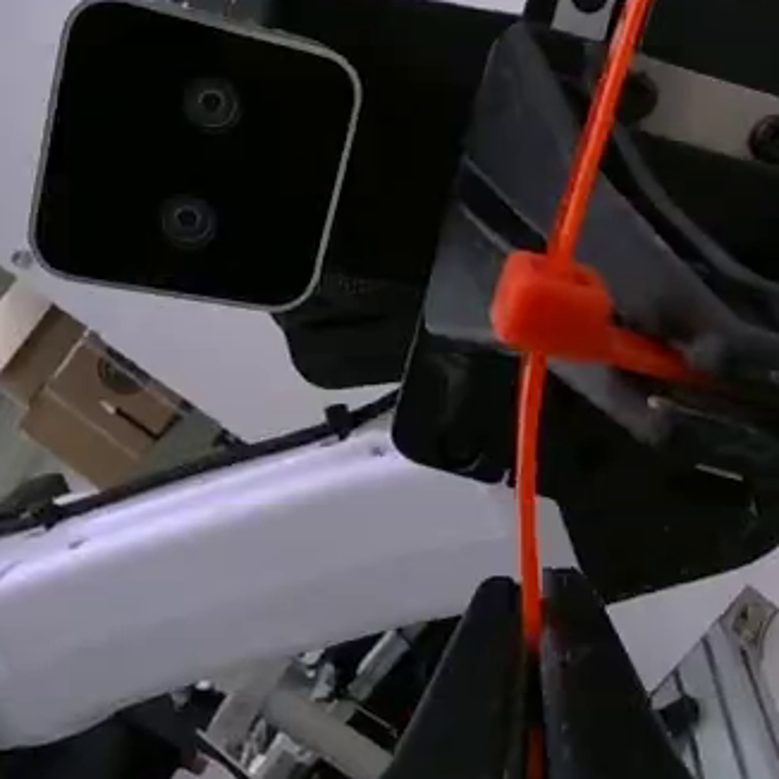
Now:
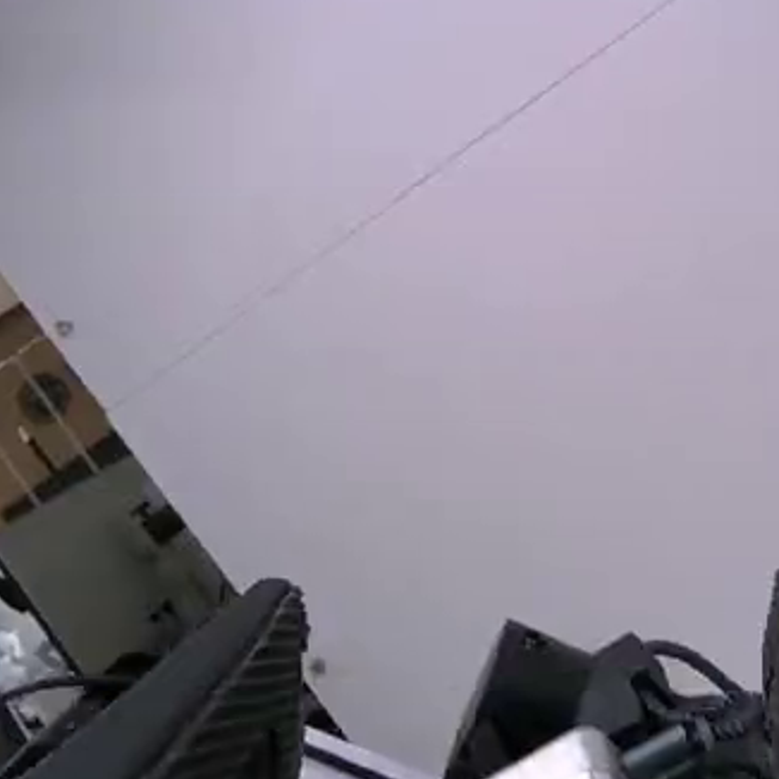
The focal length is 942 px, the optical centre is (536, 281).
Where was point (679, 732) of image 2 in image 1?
moved
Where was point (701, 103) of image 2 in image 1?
out of view
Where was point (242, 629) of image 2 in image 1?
on the gripper
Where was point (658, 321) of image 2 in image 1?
hidden
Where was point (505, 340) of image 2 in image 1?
hidden
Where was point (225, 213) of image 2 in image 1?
hidden
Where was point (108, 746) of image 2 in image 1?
on the gripper
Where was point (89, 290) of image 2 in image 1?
hidden
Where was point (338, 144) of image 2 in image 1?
out of view
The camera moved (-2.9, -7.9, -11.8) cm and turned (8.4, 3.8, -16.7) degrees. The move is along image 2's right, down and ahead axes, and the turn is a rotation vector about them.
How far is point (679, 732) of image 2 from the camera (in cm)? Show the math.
In image 1: it moved, so can't triangulate
Estimated depth ≈ 24.3 cm
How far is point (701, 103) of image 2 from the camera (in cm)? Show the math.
In image 1: out of view, so can't triangulate
Estimated depth ≈ 86.1 cm
